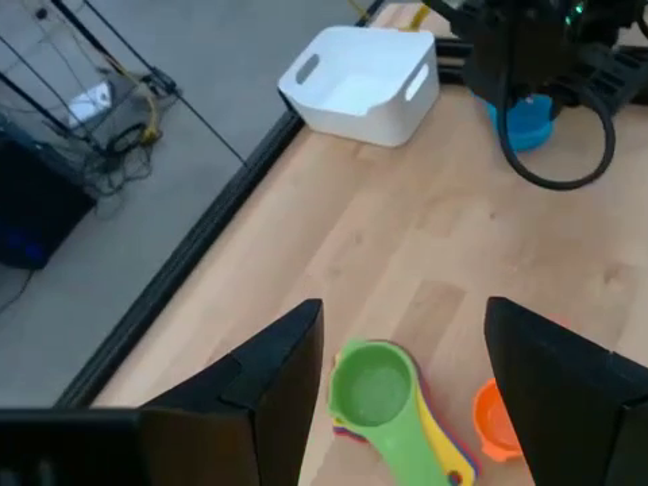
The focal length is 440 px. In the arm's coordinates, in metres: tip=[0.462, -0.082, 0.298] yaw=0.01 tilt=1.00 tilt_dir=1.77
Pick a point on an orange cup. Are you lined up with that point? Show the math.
Orange cup: at (493, 424)
Going straight down, the gripper lands at: (493, 482)
Offset right in the image ≈ 0.007 m
Offset up in the image ≈ 0.041 m
Image right, in the arm's axes = (cos(yaw), sin(yaw)) = (cos(0.01), sin(0.01)) = (1.000, 0.010)
Image up, in the arm's axes = (-sin(yaw), cos(yaw)) = (-0.010, 1.000)
Move = offset right * image right + offset up * image up = 0.007 * (1.000, 0.010) + 0.041 * (-0.010, 1.000) = (0.007, 0.041) m
Goal = tip + move = (0.462, -0.082) + (0.007, 0.041) = (0.469, -0.041) m
Length of the move = sqrt(0.007^2 + 0.041^2) = 0.042 m
Lined up (within 0.02 m)? 0.042 >= 0.02, so no
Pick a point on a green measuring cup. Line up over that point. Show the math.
Green measuring cup: at (373, 380)
Going straight down, the gripper lands at: (493, 482)
Offset right in the image ≈ -0.086 m
Offset up in the image ≈ 0.077 m
Image right, in the arm's axes = (cos(yaw), sin(yaw)) = (cos(0.01), sin(0.01)) = (1.000, 0.010)
Image up, in the arm's axes = (-sin(yaw), cos(yaw)) = (-0.010, 1.000)
Move = offset right * image right + offset up * image up = -0.086 * (1.000, 0.010) + 0.077 * (-0.010, 1.000) = (-0.087, 0.076) m
Goal = tip + move = (0.462, -0.082) + (-0.087, 0.076) = (0.375, -0.006) m
Length of the move = sqrt((-0.087)^2 + 0.076^2) = 0.116 m
Lined up before the move (within 0.02 m)? 0.116 >= 0.02, so no
